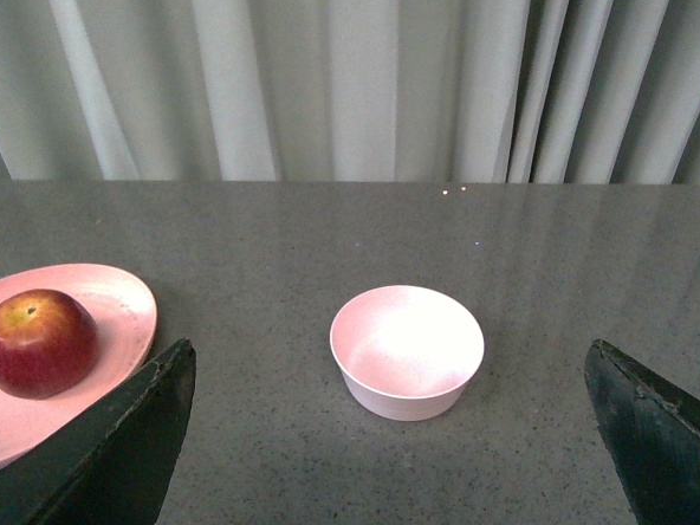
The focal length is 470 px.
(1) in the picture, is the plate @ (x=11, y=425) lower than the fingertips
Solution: Yes.
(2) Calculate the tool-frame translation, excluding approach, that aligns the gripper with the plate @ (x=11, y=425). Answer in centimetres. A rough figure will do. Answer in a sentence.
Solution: To line the gripper up with the plate @ (x=11, y=425) in its own frame, it should move 27 cm to the left and 22 cm down.
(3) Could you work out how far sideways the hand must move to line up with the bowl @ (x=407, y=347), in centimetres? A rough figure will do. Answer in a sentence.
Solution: Measured left/right from the fingertips, the bowl @ (x=407, y=347) sits 4 cm to the right.
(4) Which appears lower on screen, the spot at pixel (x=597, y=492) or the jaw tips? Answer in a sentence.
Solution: In the image, the spot at pixel (x=597, y=492) appears lower than the jaw tips.
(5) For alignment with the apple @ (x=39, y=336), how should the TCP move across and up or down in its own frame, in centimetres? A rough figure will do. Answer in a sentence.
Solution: The sideways and vertical offset from the gripper's axis to the apple @ (x=39, y=336) is 25 cm to the left and 17 cm down.
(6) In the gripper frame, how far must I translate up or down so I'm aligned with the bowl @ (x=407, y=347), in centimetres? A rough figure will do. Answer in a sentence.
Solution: The gripper's vertical error to the bowl @ (x=407, y=347), expressed in its own frame, is 22 cm down.
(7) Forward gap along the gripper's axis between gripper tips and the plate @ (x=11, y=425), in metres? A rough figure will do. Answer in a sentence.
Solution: The axial distance from the jaws to the plate @ (x=11, y=425) is 0.16 m.
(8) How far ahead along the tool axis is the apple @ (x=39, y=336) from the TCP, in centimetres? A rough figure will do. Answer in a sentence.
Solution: In the gripper's forward direction, the gap from the tips to the apple @ (x=39, y=336) measures 20 cm.
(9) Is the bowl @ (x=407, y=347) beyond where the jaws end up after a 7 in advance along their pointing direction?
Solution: yes
